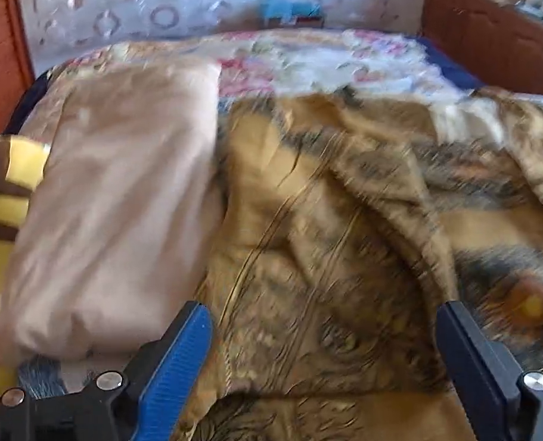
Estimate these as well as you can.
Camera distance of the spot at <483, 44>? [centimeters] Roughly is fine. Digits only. 147
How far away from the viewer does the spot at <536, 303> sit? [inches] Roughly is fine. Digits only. 7
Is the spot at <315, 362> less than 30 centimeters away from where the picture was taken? yep
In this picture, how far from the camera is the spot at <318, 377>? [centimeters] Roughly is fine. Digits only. 16
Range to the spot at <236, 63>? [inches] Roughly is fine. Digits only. 42
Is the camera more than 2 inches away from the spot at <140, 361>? yep
